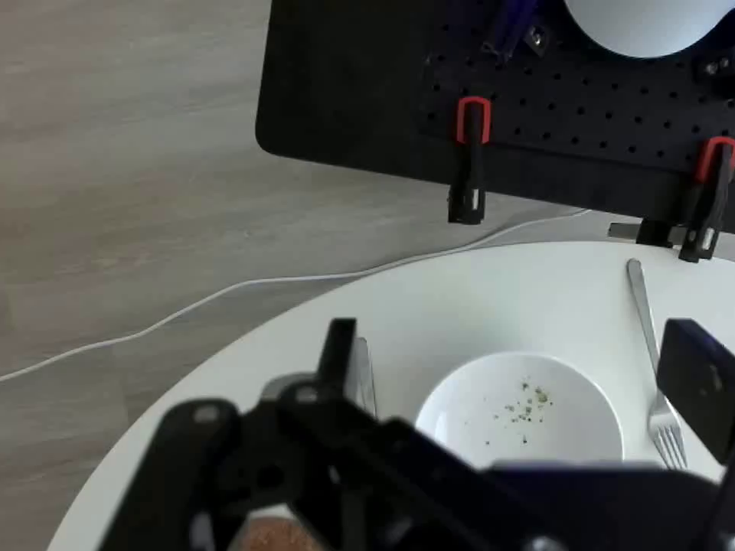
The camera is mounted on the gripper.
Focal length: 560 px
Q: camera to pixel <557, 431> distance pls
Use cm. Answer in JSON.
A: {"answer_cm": 49.0}
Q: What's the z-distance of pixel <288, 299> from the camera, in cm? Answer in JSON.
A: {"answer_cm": 124.3}
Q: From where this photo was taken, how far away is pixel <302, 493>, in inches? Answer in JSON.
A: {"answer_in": 4.6}
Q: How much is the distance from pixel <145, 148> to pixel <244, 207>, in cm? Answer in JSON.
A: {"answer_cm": 24.3}
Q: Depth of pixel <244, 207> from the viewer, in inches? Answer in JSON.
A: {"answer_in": 48.3}
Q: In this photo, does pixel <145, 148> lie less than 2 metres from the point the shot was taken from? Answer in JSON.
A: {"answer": true}
